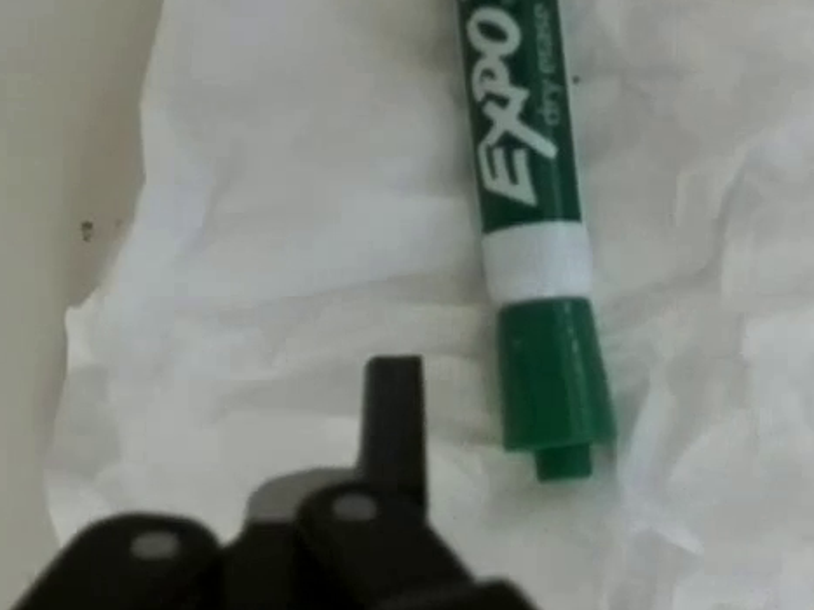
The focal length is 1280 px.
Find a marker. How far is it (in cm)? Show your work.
Position in the image: (520, 46)
Opposite edges: (470, 125), (570, 113)
Apparent size = √((570 - 470)² + (125 - 113)²) = 101 px
Actual size ≈ 1.6 cm
Depth = focal length × actual size / apparent size = 1280 × 1.6 / 101 = 20.3 cm
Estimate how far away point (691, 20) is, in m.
0.21
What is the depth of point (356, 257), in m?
0.20
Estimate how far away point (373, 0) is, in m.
0.21
